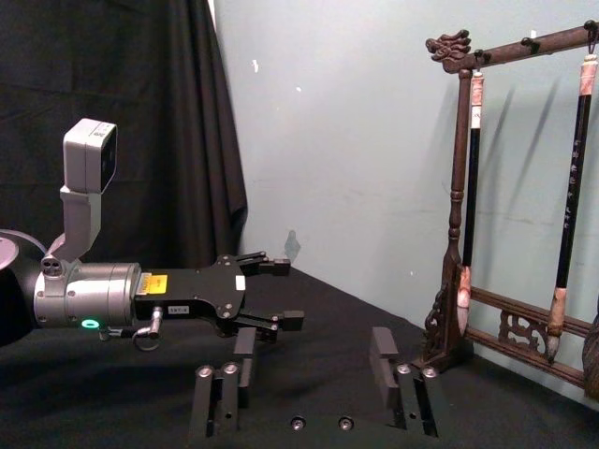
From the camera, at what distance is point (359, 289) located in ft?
2.059

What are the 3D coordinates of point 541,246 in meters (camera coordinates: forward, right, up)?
(0.378, 0.252, -0.022)

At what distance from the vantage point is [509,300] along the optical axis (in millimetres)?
353

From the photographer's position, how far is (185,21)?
0.880 metres

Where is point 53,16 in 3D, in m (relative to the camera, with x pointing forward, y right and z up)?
(0.757, -0.504, 0.432)

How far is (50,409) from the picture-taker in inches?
14.35

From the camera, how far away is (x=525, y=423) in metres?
0.334

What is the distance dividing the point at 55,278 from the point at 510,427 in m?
0.415

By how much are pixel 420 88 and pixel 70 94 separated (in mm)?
733

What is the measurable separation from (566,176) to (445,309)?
0.176 m

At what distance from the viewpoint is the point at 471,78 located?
348 millimetres

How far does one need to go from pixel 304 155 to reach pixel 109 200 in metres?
0.488

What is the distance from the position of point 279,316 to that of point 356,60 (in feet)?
1.432

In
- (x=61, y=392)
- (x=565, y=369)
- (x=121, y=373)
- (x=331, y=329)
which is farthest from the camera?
(x=331, y=329)

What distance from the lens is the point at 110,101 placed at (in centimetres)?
84.0

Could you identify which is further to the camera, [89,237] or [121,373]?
[121,373]

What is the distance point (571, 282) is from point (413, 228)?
20.1 centimetres

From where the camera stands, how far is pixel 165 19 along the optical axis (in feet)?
2.887

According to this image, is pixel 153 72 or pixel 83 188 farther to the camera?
pixel 153 72

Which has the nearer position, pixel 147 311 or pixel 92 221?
pixel 92 221

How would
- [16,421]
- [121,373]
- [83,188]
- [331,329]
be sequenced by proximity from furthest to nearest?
[331,329]
[121,373]
[16,421]
[83,188]

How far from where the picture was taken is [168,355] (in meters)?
0.456

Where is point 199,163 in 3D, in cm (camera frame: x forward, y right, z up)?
(93.3, -24.7, 15.6)
